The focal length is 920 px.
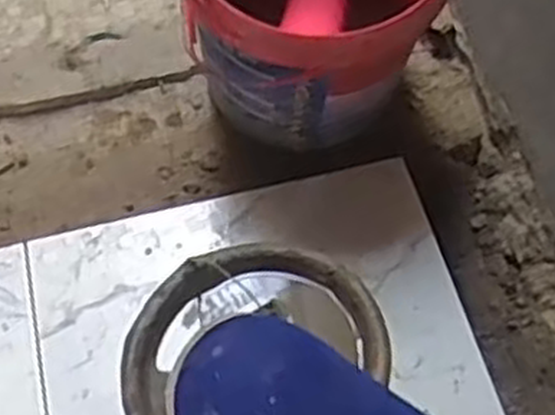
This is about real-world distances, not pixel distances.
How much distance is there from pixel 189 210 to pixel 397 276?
0.27 meters

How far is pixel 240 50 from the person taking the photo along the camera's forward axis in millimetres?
952

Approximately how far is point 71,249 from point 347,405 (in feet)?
2.21

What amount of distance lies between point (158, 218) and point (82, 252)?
0.344ft

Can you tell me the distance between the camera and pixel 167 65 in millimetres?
1297

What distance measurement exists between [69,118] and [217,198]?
0.882 feet

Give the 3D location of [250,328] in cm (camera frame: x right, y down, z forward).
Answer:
(-1.7, 7.6, 59.0)

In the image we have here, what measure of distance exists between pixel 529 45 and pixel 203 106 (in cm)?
46.3

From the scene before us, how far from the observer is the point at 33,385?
1.07 meters

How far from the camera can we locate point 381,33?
938 millimetres

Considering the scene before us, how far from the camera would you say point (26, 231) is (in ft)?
4.00

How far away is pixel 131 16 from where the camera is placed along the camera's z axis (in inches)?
54.24

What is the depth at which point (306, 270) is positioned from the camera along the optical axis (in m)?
0.96

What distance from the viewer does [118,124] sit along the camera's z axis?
128.6 centimetres

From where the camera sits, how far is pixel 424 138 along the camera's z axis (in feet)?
4.06

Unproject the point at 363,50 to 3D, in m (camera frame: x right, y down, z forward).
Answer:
(0.085, -0.158, 0.926)

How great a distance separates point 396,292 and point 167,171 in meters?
0.35

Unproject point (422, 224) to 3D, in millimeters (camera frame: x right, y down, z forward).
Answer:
(178, 20, 1165)
